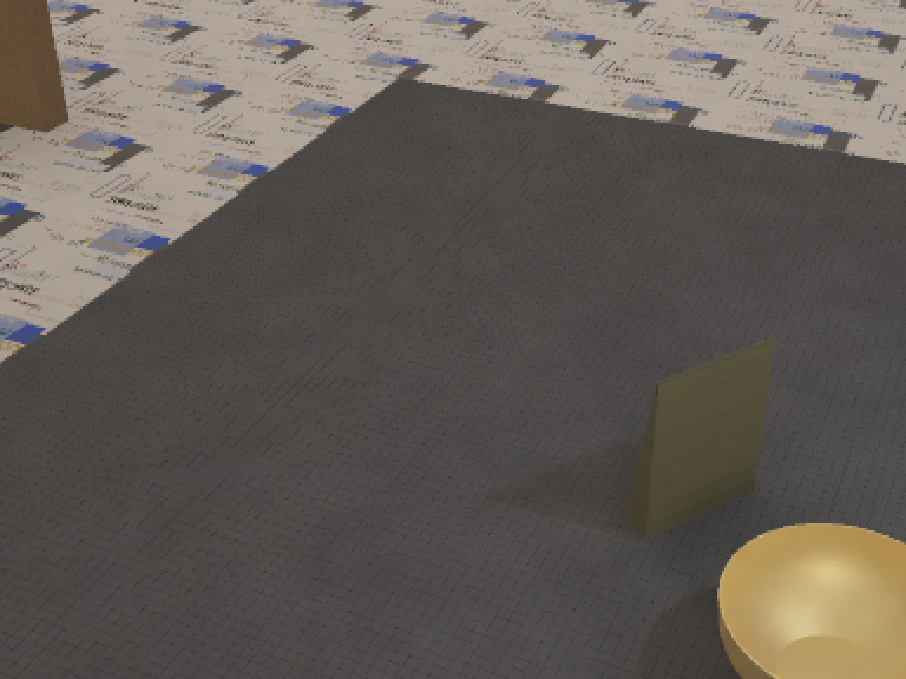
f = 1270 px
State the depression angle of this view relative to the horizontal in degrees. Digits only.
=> 33
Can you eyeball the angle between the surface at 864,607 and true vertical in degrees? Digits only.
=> 50
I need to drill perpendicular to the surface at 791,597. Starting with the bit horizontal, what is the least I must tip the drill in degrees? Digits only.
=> 49
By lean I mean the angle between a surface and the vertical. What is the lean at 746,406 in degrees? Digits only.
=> 0
